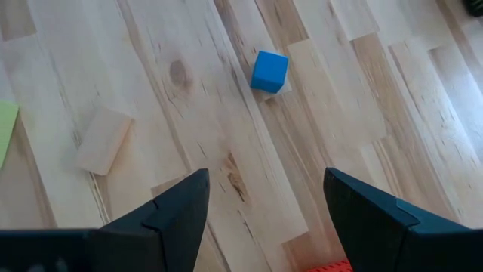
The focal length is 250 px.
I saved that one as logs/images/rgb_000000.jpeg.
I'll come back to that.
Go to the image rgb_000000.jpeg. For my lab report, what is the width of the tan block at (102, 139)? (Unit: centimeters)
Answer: 3.4 cm
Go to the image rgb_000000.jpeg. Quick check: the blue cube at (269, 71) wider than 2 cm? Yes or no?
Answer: Yes
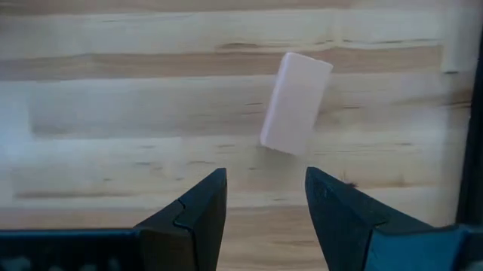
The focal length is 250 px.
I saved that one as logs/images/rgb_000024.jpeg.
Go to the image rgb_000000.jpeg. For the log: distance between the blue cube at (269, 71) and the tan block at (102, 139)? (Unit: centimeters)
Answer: 17.2 cm
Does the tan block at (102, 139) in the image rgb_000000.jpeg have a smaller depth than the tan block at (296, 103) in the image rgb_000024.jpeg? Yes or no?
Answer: No
